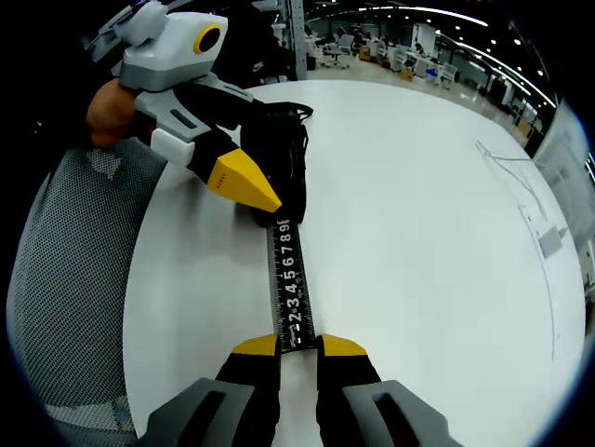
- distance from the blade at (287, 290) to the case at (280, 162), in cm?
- That's roughly 9.0 centimetres.
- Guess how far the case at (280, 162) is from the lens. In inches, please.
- About 5.4 inches.
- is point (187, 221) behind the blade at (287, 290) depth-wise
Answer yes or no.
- Yes.
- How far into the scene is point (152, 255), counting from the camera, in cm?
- I'd say 16.5 centimetres.
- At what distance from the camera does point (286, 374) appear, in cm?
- The camera is 11.3 centimetres from point (286, 374).
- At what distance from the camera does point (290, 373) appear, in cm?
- Close to 11.3 centimetres.
